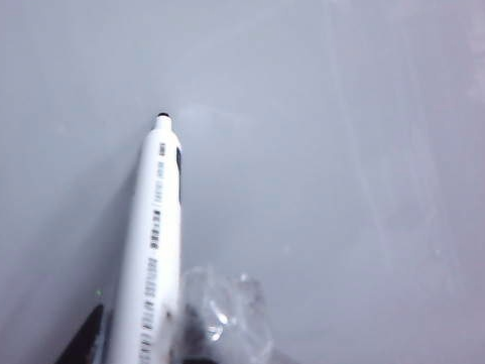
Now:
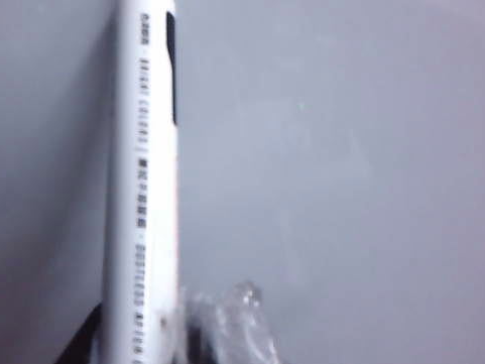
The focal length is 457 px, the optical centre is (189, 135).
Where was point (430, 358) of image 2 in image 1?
out of view
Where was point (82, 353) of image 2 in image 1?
on the gripper
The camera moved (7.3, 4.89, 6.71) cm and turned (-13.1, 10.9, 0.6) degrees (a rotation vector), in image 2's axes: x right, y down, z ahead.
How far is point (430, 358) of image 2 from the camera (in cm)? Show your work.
In image 1: out of view, so can't triangulate
Depth by eye: about 19.8 cm
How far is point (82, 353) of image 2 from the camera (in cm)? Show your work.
In image 1: it moves with the camera, so can't triangulate
Depth by eye: about 8.3 cm
